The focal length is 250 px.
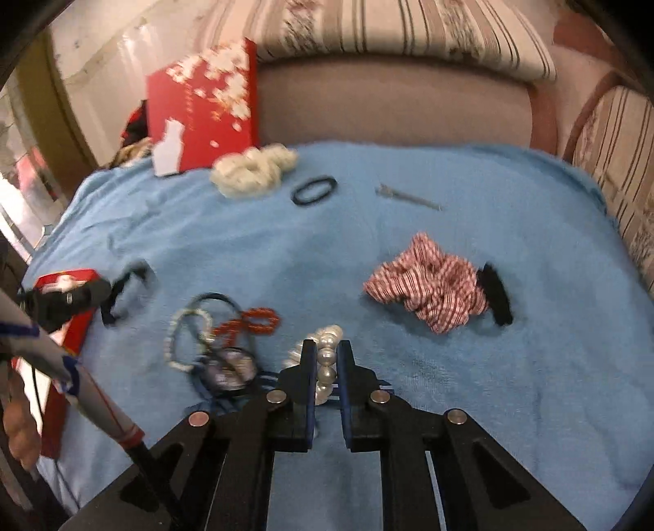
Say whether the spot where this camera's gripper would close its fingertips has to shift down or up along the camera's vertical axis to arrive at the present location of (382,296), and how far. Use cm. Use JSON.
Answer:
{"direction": "up", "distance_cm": 2.6}

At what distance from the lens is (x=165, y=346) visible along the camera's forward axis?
18.9cm

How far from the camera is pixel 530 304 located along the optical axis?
0.553 feet

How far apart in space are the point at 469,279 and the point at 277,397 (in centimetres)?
16.3

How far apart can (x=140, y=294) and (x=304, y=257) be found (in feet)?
0.620

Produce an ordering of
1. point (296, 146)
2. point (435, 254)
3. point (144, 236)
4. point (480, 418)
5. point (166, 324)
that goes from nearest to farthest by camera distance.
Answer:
point (480, 418) < point (435, 254) < point (166, 324) < point (144, 236) < point (296, 146)

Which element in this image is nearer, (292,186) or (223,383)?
(223,383)

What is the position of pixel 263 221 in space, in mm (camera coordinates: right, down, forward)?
(-66, -67, 270)

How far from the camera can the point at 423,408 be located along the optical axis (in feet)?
0.474

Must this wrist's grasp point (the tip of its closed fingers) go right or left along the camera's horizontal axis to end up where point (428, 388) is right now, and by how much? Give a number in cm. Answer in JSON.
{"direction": "right", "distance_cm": 7.2}

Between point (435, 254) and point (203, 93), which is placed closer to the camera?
point (435, 254)

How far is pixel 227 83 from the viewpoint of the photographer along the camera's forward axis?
29.3 centimetres

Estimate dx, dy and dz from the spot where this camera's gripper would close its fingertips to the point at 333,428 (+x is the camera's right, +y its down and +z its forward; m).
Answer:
(0.006, 0.060, 0.015)

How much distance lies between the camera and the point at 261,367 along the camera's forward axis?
0.175 m

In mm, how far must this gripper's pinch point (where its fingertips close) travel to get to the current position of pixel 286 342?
64

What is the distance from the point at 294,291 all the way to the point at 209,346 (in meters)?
0.083

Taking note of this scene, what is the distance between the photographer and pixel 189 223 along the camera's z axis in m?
0.284

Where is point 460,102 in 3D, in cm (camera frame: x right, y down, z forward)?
(24.9, -32.4, 31.6)

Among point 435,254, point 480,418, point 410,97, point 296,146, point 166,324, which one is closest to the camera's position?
point 480,418

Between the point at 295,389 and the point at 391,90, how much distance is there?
47.0cm

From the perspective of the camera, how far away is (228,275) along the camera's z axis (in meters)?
0.228

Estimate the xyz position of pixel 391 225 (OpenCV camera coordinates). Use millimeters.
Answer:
(70, -58, 247)

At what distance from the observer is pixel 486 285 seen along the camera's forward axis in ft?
0.536

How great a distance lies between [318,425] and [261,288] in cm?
12.3

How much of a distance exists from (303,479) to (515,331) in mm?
194

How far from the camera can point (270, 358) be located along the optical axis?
0.179 metres

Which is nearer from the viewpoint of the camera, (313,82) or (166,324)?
(166,324)
